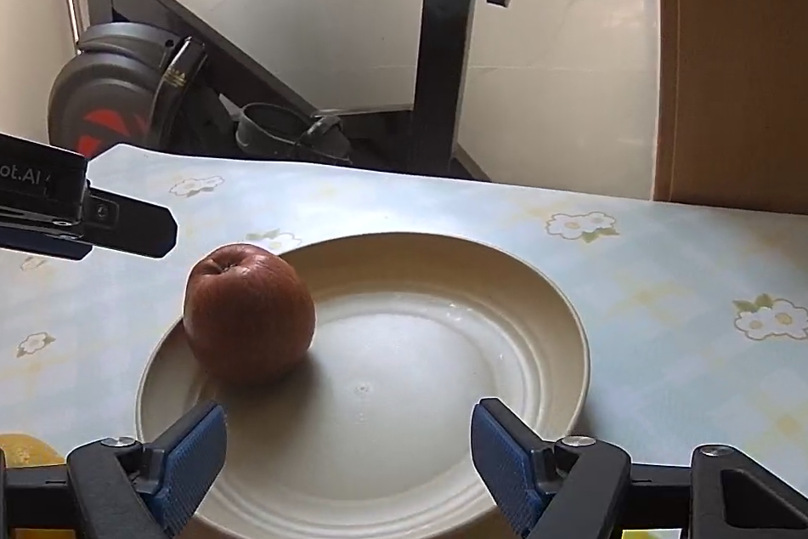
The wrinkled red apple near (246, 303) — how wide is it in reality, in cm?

5.9 centimetres

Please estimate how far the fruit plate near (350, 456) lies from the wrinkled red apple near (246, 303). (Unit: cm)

7.9 centimetres

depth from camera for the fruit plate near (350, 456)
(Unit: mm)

257 millimetres

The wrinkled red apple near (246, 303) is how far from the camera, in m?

0.272 metres

